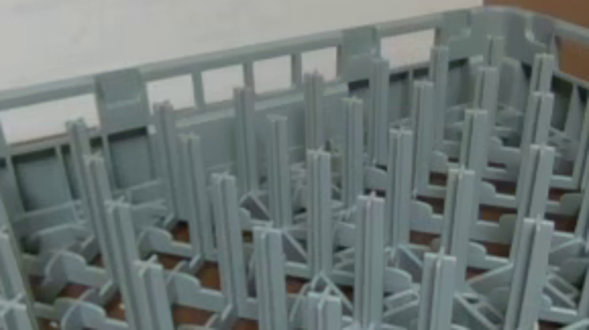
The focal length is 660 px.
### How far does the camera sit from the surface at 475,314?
340 millimeters

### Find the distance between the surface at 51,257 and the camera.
387 millimeters

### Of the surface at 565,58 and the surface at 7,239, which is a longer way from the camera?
the surface at 565,58

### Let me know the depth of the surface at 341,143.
473 millimeters

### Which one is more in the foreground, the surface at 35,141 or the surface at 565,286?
the surface at 565,286

